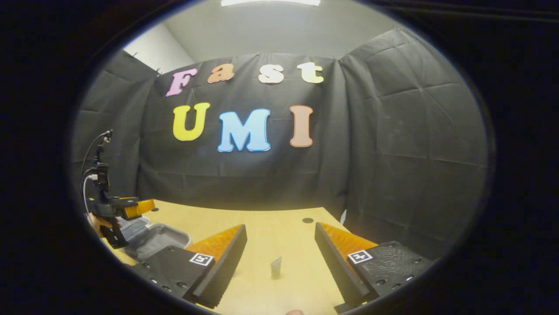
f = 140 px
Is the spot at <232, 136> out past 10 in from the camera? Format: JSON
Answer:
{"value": true}
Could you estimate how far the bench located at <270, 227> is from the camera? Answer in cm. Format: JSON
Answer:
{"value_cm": 55.2}
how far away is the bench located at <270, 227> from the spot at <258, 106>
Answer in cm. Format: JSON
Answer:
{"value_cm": 77.6}
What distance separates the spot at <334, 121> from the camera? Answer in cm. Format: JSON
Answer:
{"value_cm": 83.3}
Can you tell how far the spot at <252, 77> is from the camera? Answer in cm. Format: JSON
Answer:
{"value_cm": 80.2}
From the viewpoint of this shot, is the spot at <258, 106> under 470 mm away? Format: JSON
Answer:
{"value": false}
